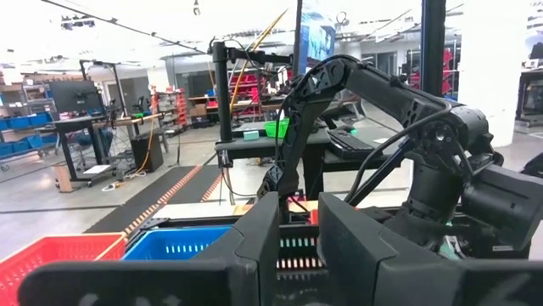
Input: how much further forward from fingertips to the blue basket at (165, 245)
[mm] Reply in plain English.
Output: Ignoring sideways offset, the blue basket at (165, 245) is ahead of the fingertips along the gripper's pointing direction by 169mm.
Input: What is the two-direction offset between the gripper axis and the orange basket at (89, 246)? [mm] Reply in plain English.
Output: The sideways and vertical offset from the gripper's axis to the orange basket at (89, 246) is 264mm to the left and 190mm down.
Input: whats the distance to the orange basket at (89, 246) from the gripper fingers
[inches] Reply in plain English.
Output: The orange basket at (89, 246) sits 15.3in from the gripper's fingertips.
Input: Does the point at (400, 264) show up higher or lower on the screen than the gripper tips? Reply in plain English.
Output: The point at (400, 264) is lower in the picture.
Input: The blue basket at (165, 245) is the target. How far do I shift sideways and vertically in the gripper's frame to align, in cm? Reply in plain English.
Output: To line the gripper up with the blue basket at (165, 245) in its own frame, it should move 13.9cm to the left and 15.3cm down.
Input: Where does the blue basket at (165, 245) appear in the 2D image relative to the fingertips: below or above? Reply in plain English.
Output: The blue basket at (165, 245) appears below the fingertips in the 2D image.
